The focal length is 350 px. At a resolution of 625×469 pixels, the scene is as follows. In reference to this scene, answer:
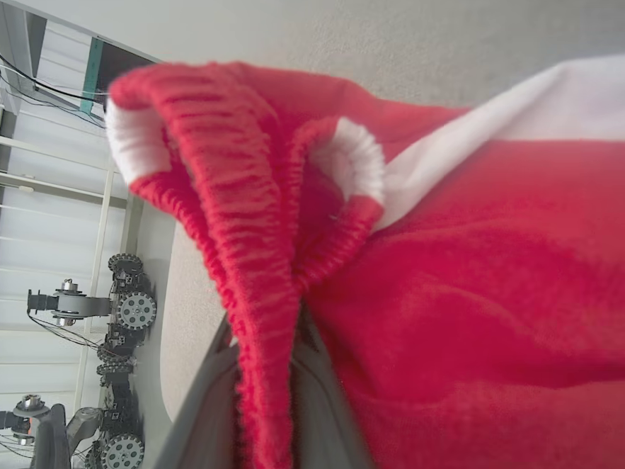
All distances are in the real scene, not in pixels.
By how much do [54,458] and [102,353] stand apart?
1498 millimetres

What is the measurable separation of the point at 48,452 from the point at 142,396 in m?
1.387

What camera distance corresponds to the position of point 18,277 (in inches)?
58.02

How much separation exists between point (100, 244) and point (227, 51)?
1397 millimetres

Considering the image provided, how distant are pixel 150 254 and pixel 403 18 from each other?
5.116 feet

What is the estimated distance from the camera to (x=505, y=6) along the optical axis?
0.172 m

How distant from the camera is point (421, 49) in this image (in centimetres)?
20.7

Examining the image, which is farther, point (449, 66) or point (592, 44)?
point (449, 66)

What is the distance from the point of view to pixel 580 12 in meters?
0.145

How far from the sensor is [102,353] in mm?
1432

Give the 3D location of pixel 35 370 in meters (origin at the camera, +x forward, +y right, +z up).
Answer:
(1.531, -1.376, -0.684)

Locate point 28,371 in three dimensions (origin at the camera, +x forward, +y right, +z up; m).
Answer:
(1.515, -1.399, -0.683)

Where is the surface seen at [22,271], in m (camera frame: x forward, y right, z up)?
(1.484, -1.394, -0.180)

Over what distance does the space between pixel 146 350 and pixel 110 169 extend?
0.965 metres

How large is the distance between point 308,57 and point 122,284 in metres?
1.367

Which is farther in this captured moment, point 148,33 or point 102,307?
point 102,307

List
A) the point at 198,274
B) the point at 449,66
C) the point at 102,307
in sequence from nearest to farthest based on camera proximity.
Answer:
1. the point at 449,66
2. the point at 198,274
3. the point at 102,307

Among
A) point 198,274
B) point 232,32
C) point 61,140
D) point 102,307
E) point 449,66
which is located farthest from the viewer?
point 61,140

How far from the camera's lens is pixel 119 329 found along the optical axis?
4.339 feet

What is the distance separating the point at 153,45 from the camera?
720 mm

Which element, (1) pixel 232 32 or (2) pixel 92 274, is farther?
(2) pixel 92 274

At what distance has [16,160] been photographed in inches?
57.10

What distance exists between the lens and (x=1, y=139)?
1.401 m
